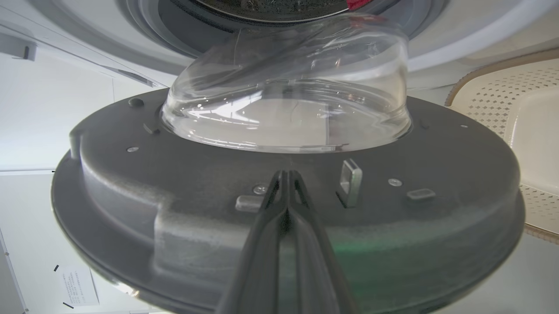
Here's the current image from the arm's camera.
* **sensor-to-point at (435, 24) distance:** 0.25 meters
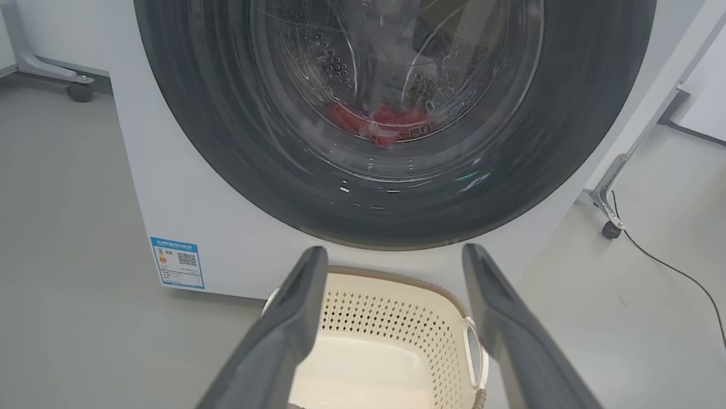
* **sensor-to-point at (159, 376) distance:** 0.48 meters
